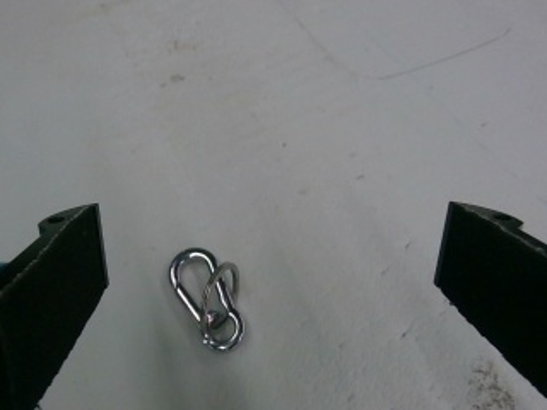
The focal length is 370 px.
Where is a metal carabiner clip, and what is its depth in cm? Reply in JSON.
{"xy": [211, 320], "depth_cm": 15.7}
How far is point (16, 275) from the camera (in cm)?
6.5
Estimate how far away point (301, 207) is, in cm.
18.8
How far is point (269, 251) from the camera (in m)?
0.18
